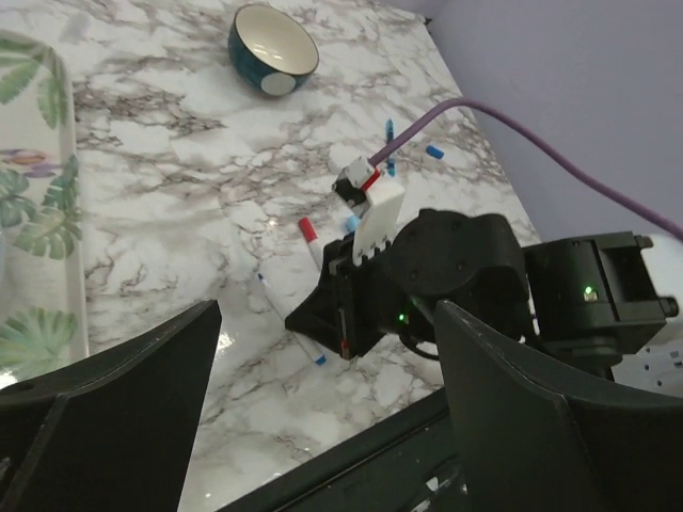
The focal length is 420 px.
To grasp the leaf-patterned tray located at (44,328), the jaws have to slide left.
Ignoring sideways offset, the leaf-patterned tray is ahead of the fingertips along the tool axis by 8 centimeters.
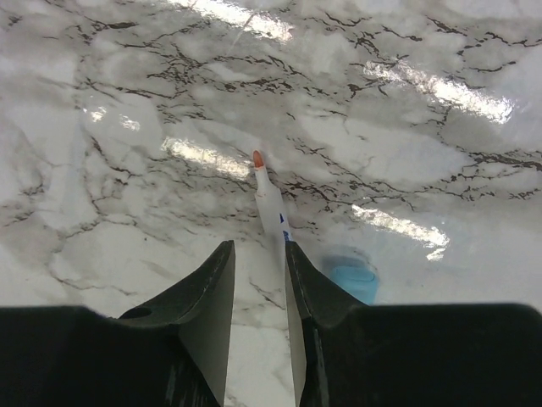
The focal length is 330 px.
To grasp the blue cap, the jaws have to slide right.
